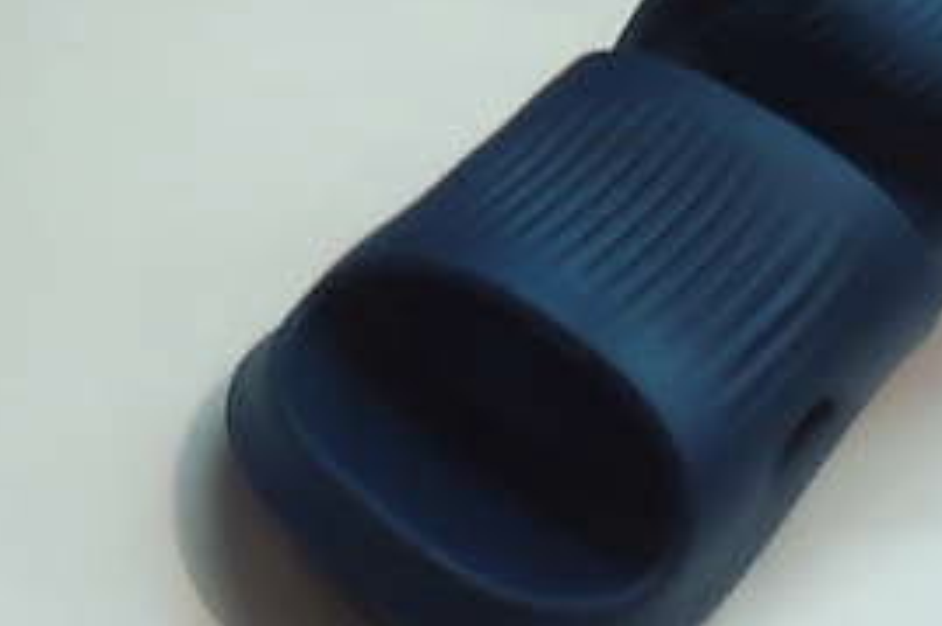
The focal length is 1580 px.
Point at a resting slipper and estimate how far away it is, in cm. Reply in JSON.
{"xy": [534, 421], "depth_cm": 32.5}
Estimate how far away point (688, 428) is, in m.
0.300
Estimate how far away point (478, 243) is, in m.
0.331
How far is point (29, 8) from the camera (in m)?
0.452
